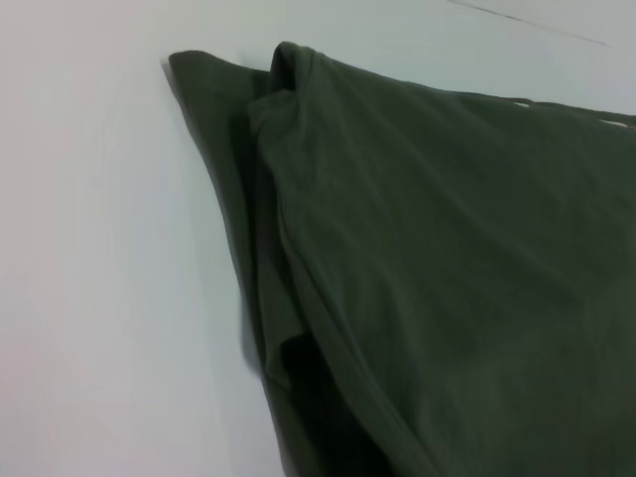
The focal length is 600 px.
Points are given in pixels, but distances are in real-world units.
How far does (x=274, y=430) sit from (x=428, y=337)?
7.8cm

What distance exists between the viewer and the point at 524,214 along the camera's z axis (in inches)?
12.95

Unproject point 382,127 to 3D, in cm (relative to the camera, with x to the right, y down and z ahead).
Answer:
(3.5, -5.7, 30.3)

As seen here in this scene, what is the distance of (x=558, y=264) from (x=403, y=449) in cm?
15.6

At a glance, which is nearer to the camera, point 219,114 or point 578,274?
point 219,114

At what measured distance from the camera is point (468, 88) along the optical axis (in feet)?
1.208

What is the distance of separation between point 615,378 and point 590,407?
0.093 ft

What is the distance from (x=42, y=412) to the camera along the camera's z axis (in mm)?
173

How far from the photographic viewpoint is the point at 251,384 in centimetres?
20.7

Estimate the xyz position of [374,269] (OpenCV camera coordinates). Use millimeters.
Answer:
(26, 11, 249)

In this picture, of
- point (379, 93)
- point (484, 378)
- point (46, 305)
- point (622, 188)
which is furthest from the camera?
point (622, 188)

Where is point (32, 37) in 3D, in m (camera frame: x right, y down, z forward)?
(-0.107, -0.079, 0.235)

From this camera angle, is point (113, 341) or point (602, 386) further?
point (602, 386)

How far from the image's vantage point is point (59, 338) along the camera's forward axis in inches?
7.27

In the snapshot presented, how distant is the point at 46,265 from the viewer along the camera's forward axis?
0.194 metres

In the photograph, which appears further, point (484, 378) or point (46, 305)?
point (484, 378)

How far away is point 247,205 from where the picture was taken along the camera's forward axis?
0.795 ft

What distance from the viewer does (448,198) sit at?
30.0 centimetres

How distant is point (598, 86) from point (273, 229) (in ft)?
1.102

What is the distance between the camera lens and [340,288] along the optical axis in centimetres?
23.4

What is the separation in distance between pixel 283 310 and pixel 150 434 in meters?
0.064

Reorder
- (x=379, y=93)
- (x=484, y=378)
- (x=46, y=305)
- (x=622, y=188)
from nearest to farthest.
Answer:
(x=46, y=305)
(x=484, y=378)
(x=379, y=93)
(x=622, y=188)

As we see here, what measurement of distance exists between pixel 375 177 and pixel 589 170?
0.586 ft
